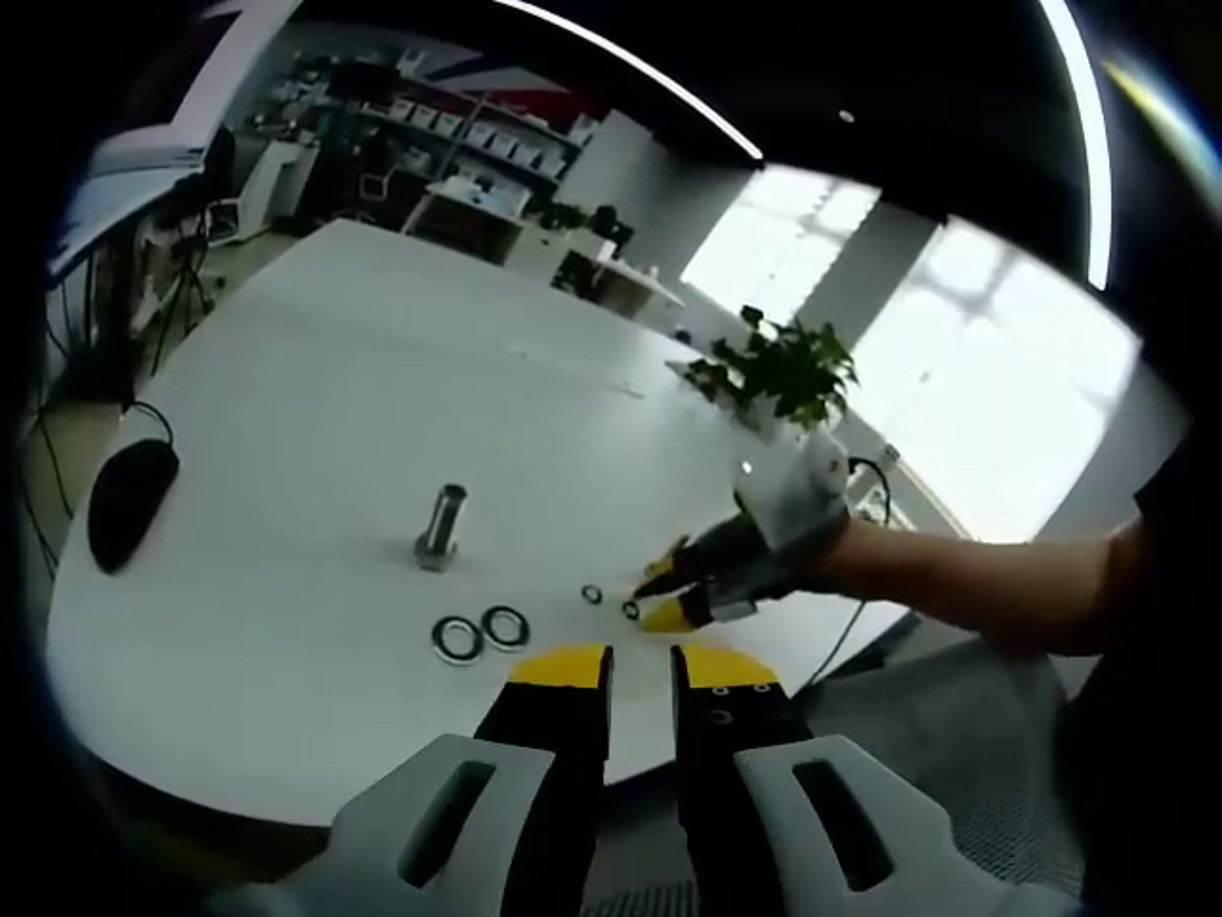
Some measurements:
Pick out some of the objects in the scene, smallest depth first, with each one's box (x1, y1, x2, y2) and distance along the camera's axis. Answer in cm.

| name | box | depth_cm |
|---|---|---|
| silver metal bolt | [414, 483, 468, 571] | 25.9 |
| green potted plant | [684, 306, 857, 432] | 103.8 |
| green potted plant | [529, 201, 588, 233] | 320.8 |

